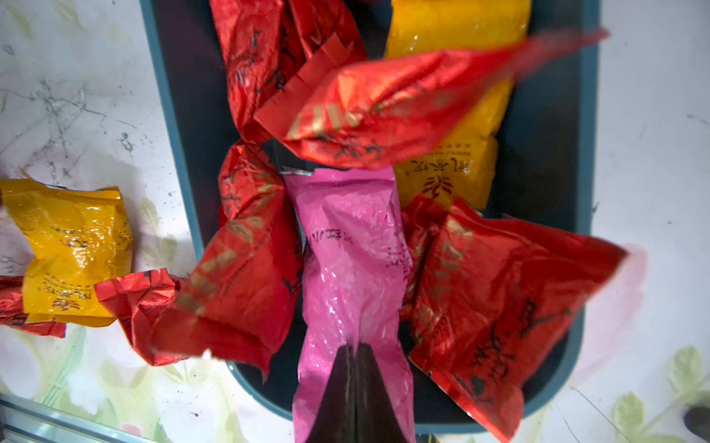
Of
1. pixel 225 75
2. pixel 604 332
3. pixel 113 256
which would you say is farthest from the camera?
pixel 113 256

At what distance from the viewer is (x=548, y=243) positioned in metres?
0.084

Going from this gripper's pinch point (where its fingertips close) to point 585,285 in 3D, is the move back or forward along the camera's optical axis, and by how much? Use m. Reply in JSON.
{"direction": "back", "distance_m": 0.020}

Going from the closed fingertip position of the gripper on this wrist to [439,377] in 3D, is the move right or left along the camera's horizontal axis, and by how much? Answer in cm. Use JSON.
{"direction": "right", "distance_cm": 3.7}

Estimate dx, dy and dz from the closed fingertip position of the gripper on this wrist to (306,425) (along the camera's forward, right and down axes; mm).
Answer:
(5, -19, 28)

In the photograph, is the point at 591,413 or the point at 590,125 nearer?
the point at 590,125

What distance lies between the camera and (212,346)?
8.0 centimetres

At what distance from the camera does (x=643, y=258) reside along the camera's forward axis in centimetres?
15.2

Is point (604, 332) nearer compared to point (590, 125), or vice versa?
point (590, 125)

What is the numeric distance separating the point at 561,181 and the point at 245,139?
0.136 metres

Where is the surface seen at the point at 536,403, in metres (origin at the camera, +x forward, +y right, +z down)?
(0.109, 0.081, 0.077)

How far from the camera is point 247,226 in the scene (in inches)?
3.72

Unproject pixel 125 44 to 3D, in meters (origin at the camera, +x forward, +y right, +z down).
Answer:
(0.175, -0.160, -0.114)

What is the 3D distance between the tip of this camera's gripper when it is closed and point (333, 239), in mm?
43

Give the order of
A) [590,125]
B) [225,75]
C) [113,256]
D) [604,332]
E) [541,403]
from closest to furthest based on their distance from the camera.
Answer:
[590,125]
[541,403]
[225,75]
[604,332]
[113,256]

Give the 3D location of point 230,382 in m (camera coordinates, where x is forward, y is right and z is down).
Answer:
(0.217, -0.105, 0.135)

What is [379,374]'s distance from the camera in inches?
3.04

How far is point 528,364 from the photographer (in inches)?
3.26

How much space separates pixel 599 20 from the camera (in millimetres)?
80

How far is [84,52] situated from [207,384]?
0.866 ft

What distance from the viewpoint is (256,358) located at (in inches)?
3.59

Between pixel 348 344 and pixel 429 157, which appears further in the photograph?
pixel 429 157

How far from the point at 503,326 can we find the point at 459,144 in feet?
0.257

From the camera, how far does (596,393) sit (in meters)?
0.171

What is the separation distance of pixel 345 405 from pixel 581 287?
7.7 cm

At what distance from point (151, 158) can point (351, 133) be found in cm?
18.2

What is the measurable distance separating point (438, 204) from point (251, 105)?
3.97 inches
